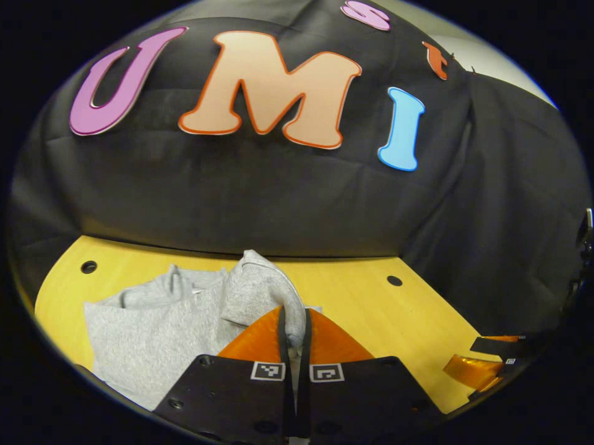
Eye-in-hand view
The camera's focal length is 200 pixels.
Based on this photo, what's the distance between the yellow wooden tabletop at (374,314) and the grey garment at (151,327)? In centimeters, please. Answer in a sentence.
A string stretched from the yellow wooden tabletop at (374,314) to the grey garment at (151,327) would measure 43.3 centimeters.
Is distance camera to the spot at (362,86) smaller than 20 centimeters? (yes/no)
no
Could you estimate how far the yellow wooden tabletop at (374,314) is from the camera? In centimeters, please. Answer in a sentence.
From the look of it, the yellow wooden tabletop at (374,314) is 36.9 centimeters from the camera.
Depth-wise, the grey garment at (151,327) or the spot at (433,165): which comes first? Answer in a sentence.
Between the spot at (433,165) and the grey garment at (151,327), the nearer to the camera turns out to be the grey garment at (151,327).
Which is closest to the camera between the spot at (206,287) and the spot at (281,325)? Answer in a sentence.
From the camera's viewpoint, the closer of the spot at (206,287) and the spot at (281,325) is the spot at (281,325).
